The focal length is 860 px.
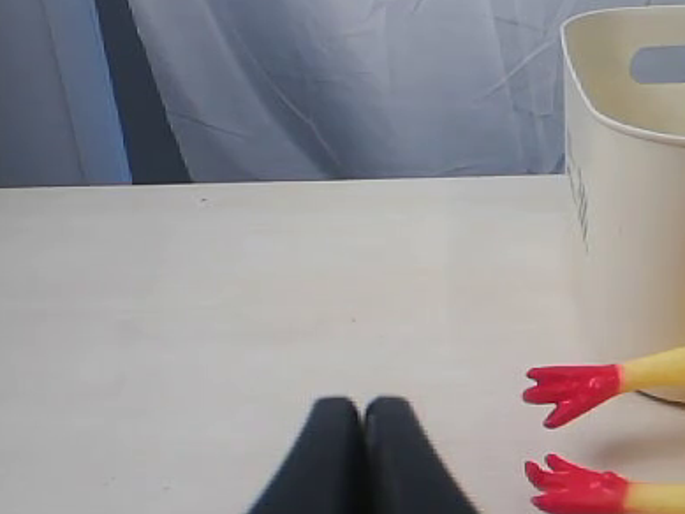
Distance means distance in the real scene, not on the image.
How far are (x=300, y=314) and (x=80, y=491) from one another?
16.7 cm

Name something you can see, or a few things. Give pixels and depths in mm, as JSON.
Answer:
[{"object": "red feet", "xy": [569, 391], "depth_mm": 379}]

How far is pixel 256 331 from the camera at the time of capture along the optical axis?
50.7 cm

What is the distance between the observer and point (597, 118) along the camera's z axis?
1.312 feet

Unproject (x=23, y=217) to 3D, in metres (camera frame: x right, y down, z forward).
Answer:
(-0.242, -0.030, 0.664)

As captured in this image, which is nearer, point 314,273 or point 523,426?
point 523,426

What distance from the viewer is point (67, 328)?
1.717ft

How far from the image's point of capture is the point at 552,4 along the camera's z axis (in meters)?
0.749

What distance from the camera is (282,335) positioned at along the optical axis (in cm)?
50.2

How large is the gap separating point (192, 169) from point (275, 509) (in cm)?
93.7

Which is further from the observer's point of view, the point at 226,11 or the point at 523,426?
the point at 226,11

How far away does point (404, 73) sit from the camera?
818 millimetres

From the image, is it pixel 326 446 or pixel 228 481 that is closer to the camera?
pixel 326 446

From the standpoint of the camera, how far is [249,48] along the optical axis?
2.903ft

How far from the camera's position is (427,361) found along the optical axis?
1.546 feet

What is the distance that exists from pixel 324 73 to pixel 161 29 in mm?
192

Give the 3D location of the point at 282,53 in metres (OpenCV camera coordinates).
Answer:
(-0.060, -0.204, 0.864)

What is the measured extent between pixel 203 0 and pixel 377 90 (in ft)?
0.667
